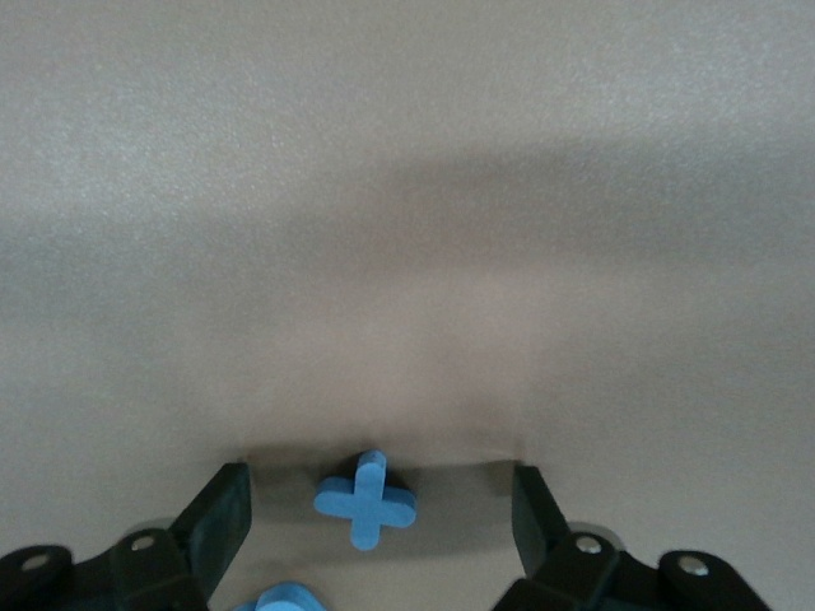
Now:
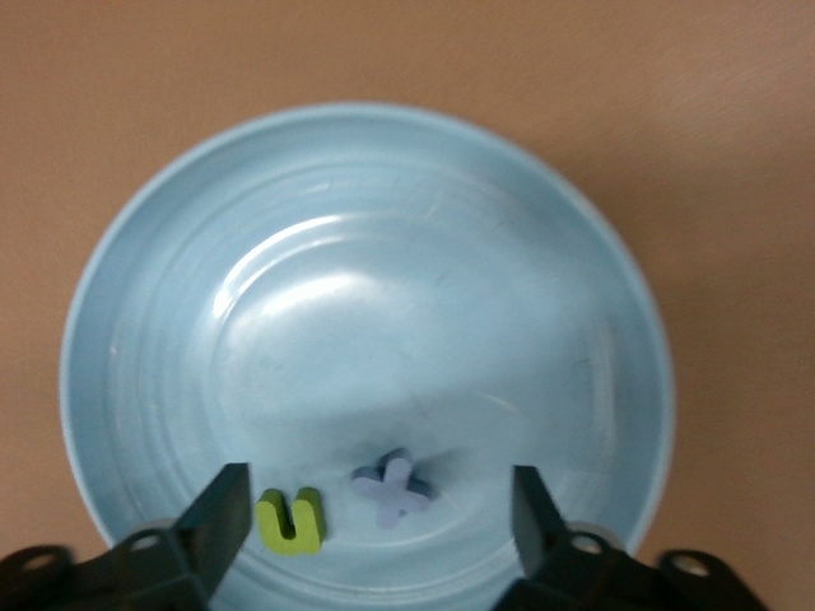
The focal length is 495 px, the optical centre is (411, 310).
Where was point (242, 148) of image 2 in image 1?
out of view
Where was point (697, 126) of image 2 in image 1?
out of view
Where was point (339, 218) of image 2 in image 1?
out of view
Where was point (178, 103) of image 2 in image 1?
out of view
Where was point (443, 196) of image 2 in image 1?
out of view
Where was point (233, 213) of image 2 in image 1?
out of view
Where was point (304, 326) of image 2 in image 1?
out of view
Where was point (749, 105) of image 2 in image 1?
out of view
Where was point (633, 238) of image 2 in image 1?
out of view
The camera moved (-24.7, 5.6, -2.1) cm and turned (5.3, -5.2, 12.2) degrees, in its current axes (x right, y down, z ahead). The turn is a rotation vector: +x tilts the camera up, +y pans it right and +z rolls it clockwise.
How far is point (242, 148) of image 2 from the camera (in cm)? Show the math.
Match in image 1: out of view, so can't triangulate
Estimated depth ≈ 15.6 cm
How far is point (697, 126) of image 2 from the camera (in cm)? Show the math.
Match in image 1: out of view, so can't triangulate
Estimated depth ≈ 16.3 cm
